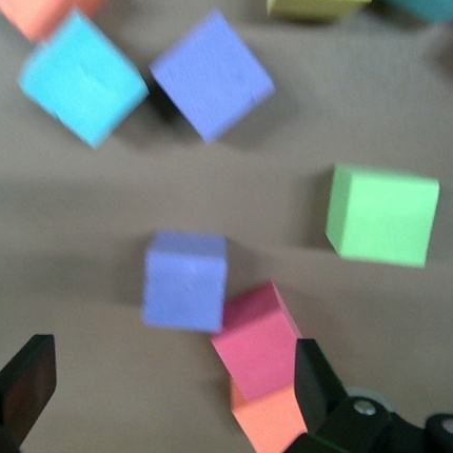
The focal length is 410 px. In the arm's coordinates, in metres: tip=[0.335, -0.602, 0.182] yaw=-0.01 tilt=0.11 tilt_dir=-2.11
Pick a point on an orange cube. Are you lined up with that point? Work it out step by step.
Orange cube: at (272, 425)
Going straight down, the gripper lands at: (198, 252)
Error right in the picture ≈ 0.055 m
Error up in the picture ≈ -0.139 m
Picture right, in the arm's axes = (cos(yaw), sin(yaw)) = (cos(-0.01), sin(-0.01)) = (1.000, -0.010)
Picture up, in the arm's axes = (-sin(yaw), cos(yaw)) = (0.010, 1.000)
Move = error right · picture right + error up · picture up = 0.055 · (1.000, -0.010) + (-0.139) · (0.010, 1.000) = (0.054, -0.140) m
New position = tip + move = (0.335, -0.602) + (0.054, -0.140) = (0.389, -0.742) m
Distance to move = √(0.054² + (-0.140)²) = 0.150 m
Lined up (within 0.02 m)? 0.150 ≥ 0.02, so no
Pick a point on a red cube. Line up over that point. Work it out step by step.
Red cube: at (256, 340)
Going straight down, the gripper lands at: (198, 252)
Error right in the picture ≈ 0.043 m
Error up in the picture ≈ -0.067 m
Picture right, in the arm's axes = (cos(yaw), sin(yaw)) = (cos(-0.01), sin(-0.01)) = (1.000, -0.010)
Picture up, in the arm's axes = (-sin(yaw), cos(yaw)) = (0.010, 1.000)
Move = error right · picture right + error up · picture up = 0.043 · (1.000, -0.010) + (-0.067) · (0.010, 1.000) = (0.042, -0.067) m
New position = tip + move = (0.335, -0.602) + (0.042, -0.067) = (0.377, -0.669) m
Distance to move = √(0.042² + (-0.067)²) = 0.079 m
Lined up before the move (within 0.02 m)? 0.079 ≥ 0.02, so no
